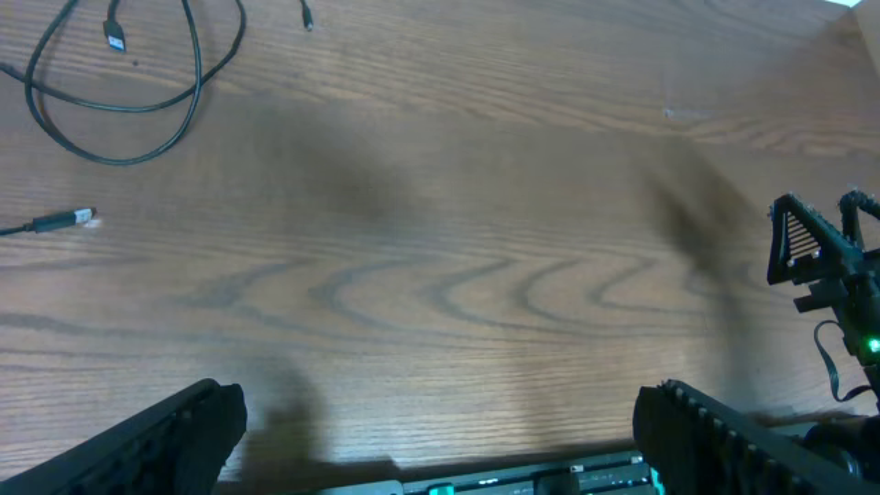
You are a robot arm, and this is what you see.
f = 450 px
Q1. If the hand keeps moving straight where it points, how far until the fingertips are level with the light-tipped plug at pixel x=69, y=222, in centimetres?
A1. 28.3 centimetres.

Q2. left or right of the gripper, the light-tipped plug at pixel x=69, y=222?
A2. Left.

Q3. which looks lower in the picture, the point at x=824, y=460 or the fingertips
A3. The point at x=824, y=460.

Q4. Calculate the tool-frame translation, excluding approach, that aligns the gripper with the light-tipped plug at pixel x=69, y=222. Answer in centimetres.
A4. Left: 32.5 centimetres, down: 7.7 centimetres.

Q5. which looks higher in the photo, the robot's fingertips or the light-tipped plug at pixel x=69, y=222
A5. The light-tipped plug at pixel x=69, y=222.

